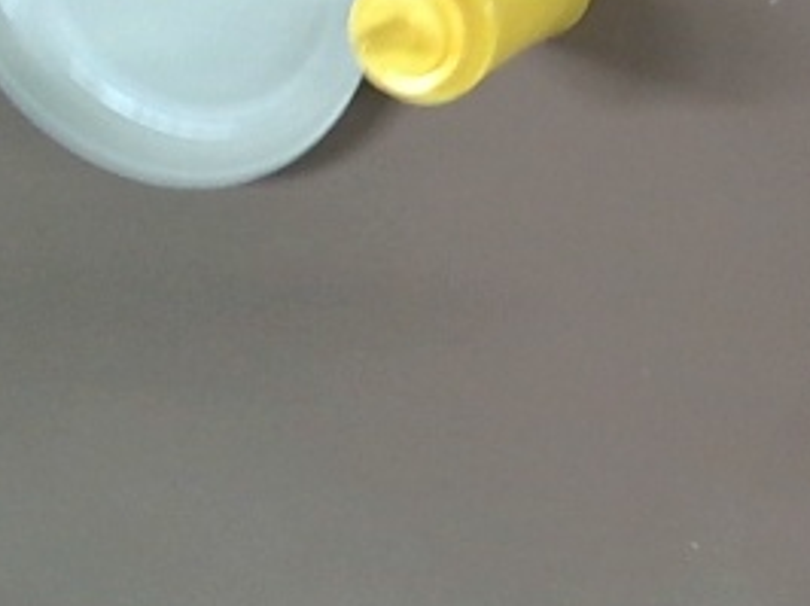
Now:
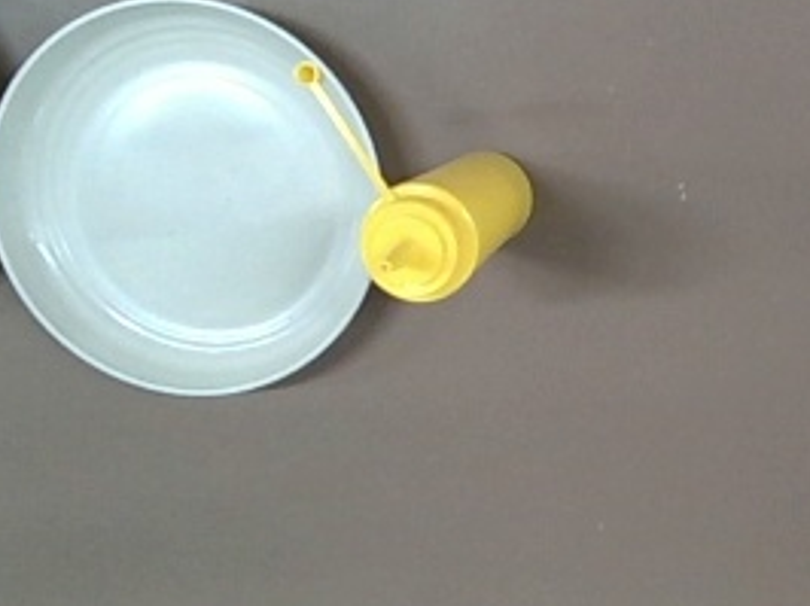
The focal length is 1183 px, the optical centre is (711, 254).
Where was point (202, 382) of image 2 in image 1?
[180, 170]
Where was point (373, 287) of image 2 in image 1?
[363, 77]
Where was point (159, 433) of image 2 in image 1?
[142, 218]
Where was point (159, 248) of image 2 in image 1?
[136, 8]
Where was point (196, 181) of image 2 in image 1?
out of view
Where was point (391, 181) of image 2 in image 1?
out of view
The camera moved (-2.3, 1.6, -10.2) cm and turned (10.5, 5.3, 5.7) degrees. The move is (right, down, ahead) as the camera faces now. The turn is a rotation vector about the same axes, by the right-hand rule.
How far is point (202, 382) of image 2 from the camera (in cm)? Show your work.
Same point in image 1: (180, 170)
Lens distortion: small
Without the rotation = (180, 170) rotated by (-10.5, -5.3, -5.7) degrees = (42, 451)
Shift in x = 42 - 202 = -160 px
Pixels from centre = 42 - 711 = -669 px
Depth = (focal length * move right - pixels from centre * move ahead) / shift = (1183 * (-2.3) - (-669) * (-10.2)) / (-160) = (-2720.9 - 6823.8) / (-160) = -9544.7 / (-160) = 59.7 cm
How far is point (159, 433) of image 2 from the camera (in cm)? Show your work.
Same point in image 1: (142, 218)
Lens distortion: small
Without the rotation = (142, 218) rotated by (-10.5, -5.3, -5.7) degrees = (0, 507)
Shift in x = 0 - 159 = -159 px
Pixels from centre = 0 - 711 = -711 px
Depth = (focal length * move right - pixels from centre * move ahead) / shift = (1183 * (-2.3) - (-711) * (-10.2)) / (-159) = (-2720.9 - 7252.2) / (-159) = -9973.1 / (-159) = 62.7 cm
